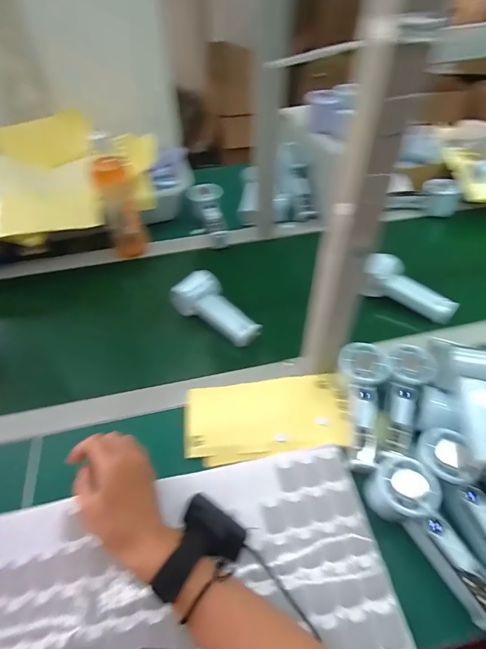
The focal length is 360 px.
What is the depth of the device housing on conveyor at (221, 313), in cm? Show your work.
Opposite edges: (183, 279), (245, 346)
Actual size ≈ 14.7 cm
Size in the image = √((245 - 183)² + (346 - 279)²) = 91 px
Depth = focal length × actual size / size in the image = 360 × 14.7 / 91 = 58.2 cm
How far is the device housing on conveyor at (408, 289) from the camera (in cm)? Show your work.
Opposite edges: (364, 270), (458, 306)
Actual size ≈ 17.0 cm
Size in the image = √((458 - 364)² + (306 - 270)²) = 101 px
Depth = focal length × actual size / size in the image = 360 × 17.0 / 101 = 60.6 cm
